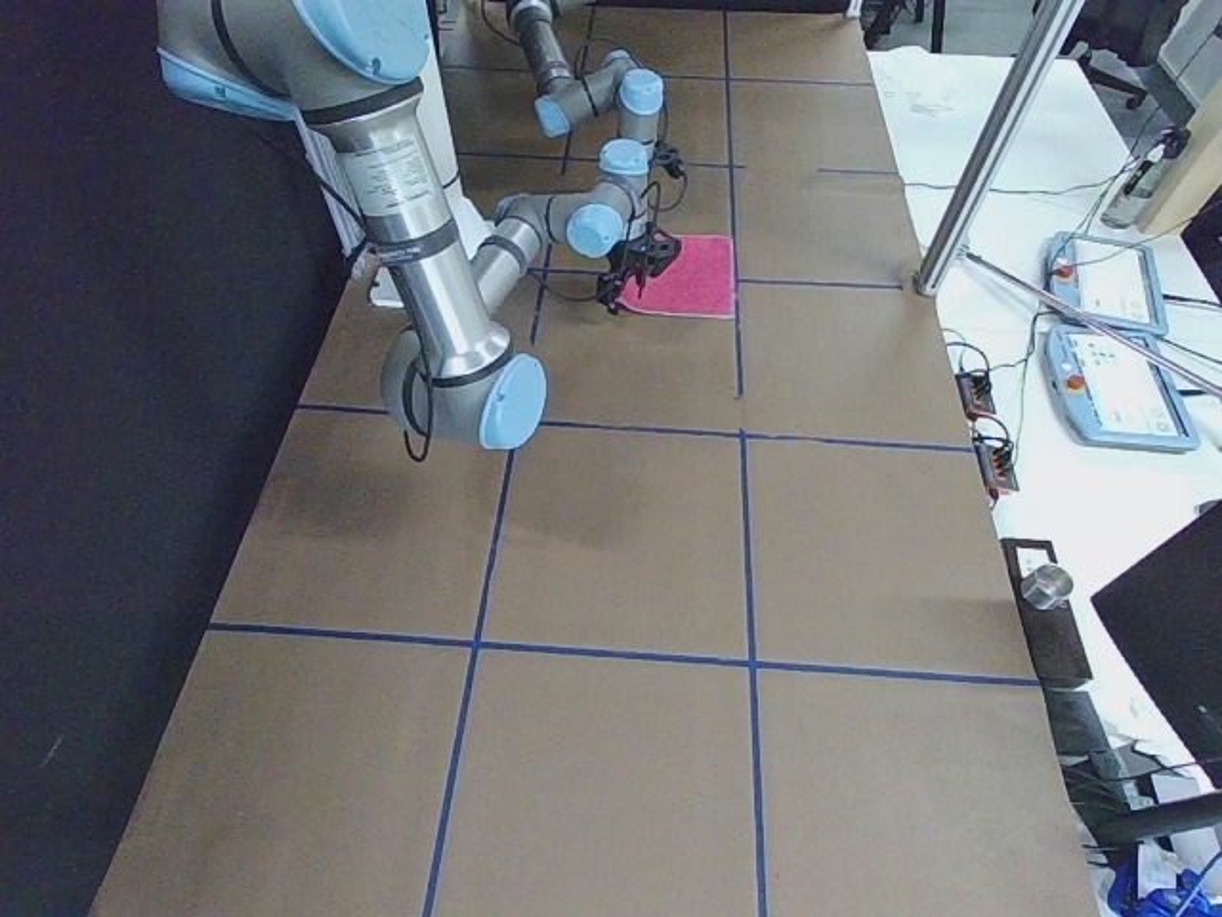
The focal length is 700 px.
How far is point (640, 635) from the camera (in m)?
1.03
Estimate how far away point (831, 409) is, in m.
1.27
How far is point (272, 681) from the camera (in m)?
0.99
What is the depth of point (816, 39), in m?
2.06
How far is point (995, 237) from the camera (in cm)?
170.5
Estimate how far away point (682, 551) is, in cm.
110.8
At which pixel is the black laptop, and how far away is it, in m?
(1165, 614), 0.880 m
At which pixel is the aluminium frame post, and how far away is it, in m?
(1014, 125), 1.123 m
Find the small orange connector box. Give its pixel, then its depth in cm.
(974, 386), 138.0 cm
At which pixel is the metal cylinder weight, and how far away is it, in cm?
(1045, 587), 107.7 cm
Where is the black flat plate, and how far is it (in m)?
(1054, 637), 1.066 m
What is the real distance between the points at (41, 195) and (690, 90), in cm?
155.9
